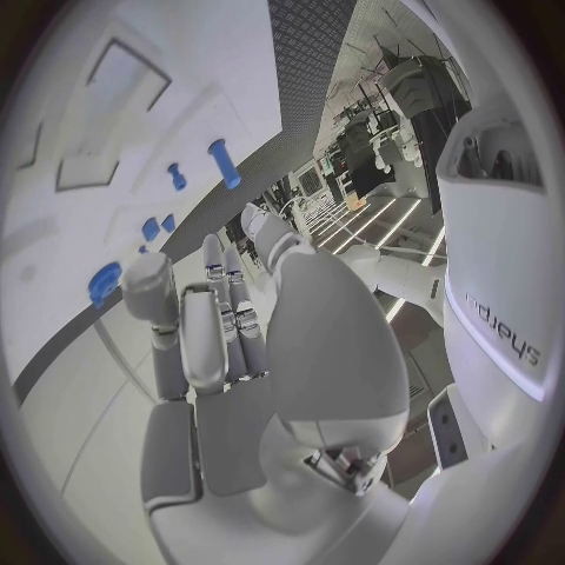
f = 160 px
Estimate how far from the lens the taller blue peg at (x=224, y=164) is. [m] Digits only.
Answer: 0.132
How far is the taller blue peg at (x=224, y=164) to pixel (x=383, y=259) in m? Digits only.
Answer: 0.441
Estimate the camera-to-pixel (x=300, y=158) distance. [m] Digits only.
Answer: 0.425
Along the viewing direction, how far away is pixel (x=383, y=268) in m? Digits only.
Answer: 0.381
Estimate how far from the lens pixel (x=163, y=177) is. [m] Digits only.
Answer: 0.116
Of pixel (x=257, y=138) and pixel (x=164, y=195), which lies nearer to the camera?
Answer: pixel (x=164, y=195)
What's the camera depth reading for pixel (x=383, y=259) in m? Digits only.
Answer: 0.391
